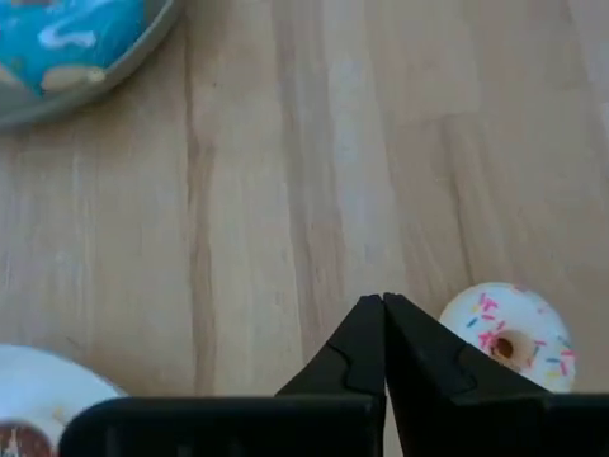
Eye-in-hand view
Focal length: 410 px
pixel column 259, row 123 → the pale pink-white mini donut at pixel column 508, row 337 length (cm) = 14
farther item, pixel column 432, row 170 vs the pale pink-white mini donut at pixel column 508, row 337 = pixel column 432, row 170
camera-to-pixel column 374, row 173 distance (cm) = 18
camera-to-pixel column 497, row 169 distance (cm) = 17
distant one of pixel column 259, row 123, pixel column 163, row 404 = pixel column 259, row 123
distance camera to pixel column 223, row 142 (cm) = 20
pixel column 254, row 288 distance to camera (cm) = 18
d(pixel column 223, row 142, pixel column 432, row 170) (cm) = 10
